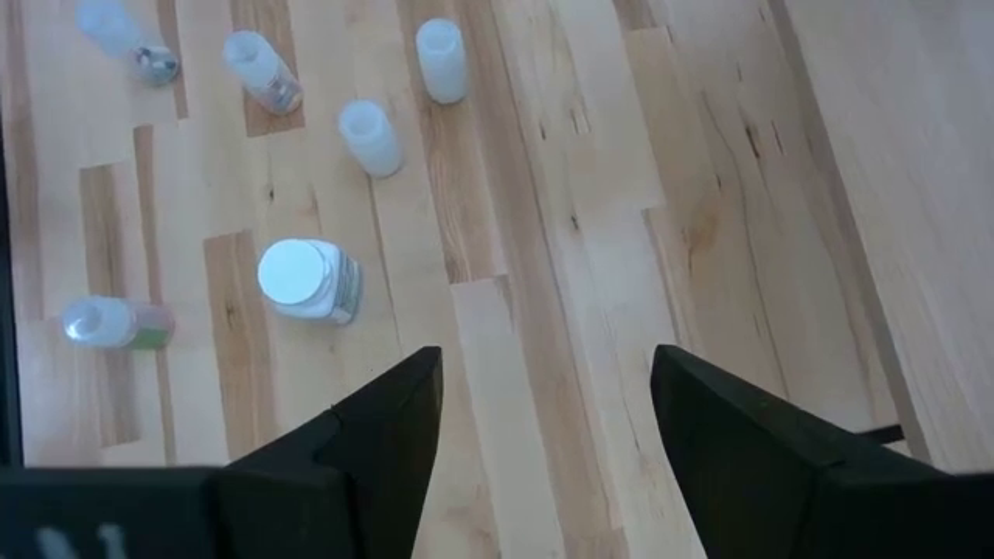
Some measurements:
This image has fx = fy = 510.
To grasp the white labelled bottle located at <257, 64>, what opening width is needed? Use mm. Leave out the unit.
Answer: 33
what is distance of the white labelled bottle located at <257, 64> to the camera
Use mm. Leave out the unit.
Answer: 339
